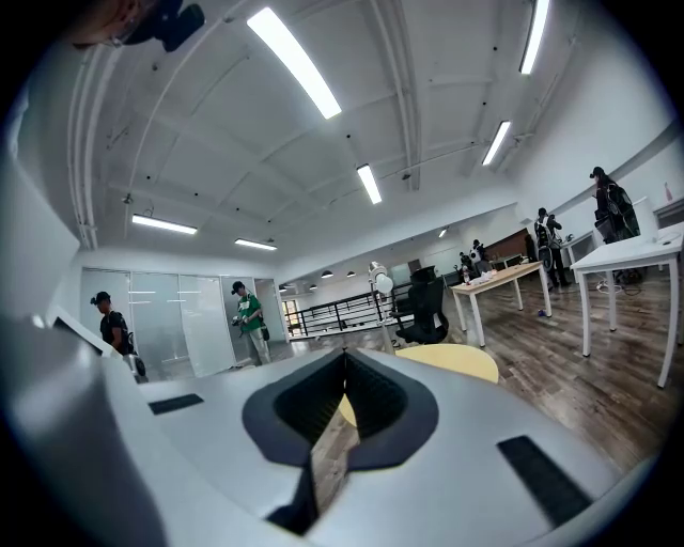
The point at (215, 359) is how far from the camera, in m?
2.92
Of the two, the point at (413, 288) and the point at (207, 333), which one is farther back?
point at (207, 333)
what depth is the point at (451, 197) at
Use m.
3.65
